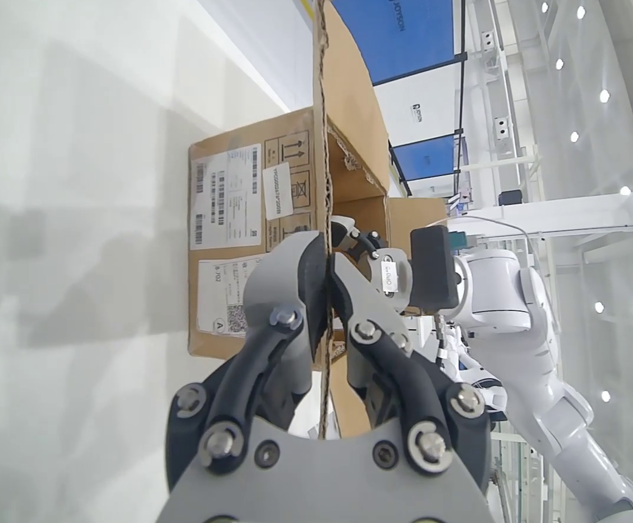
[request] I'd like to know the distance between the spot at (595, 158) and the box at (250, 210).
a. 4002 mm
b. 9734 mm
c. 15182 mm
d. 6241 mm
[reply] d.
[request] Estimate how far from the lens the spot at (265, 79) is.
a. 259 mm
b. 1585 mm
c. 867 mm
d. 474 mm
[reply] b.
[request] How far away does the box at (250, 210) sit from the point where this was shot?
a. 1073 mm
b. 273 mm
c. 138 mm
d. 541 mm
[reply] b.
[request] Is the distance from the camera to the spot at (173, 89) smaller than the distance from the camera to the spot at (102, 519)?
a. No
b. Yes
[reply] a.
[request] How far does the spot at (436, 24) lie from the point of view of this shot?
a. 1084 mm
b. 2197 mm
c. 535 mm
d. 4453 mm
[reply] b.
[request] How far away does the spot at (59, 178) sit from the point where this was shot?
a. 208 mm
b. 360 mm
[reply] a.
